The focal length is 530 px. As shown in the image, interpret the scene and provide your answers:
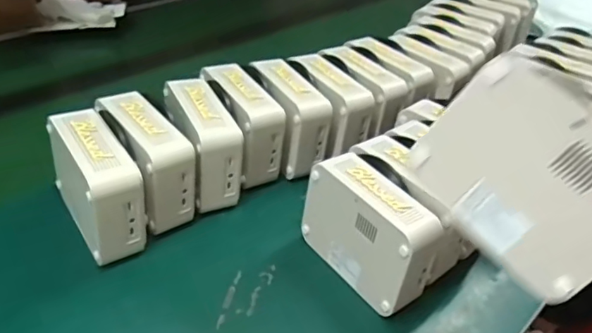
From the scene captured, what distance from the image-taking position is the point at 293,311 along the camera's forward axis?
461mm

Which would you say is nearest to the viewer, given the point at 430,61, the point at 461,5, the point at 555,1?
the point at 430,61

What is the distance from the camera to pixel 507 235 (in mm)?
322

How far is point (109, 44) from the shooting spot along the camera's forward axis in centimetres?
91.5

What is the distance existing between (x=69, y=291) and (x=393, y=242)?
28.1 centimetres

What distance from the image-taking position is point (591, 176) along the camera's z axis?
0.971ft

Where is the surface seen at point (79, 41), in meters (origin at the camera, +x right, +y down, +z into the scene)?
(-0.360, -0.208, 0.883)

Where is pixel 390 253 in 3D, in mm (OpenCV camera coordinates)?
(78, 71, 436)

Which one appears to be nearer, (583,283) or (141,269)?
(583,283)

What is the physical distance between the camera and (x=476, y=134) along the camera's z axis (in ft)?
1.06

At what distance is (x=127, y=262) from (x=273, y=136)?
0.19m

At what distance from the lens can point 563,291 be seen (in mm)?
312

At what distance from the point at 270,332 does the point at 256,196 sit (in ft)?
0.56

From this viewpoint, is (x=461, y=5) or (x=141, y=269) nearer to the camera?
(x=141, y=269)

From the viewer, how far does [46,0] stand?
84.8cm

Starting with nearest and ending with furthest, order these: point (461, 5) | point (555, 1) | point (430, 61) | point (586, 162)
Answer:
point (586, 162) → point (430, 61) → point (461, 5) → point (555, 1)

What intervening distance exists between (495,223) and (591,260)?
0.06 metres

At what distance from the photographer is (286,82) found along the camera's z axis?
589 millimetres

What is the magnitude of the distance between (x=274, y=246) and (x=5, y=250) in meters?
0.27

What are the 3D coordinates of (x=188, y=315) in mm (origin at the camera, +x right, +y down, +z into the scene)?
(-92, 127, 452)

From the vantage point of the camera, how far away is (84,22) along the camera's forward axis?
856 mm

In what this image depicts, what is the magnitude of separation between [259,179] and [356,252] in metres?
0.16

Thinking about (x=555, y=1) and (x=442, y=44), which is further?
(x=555, y=1)
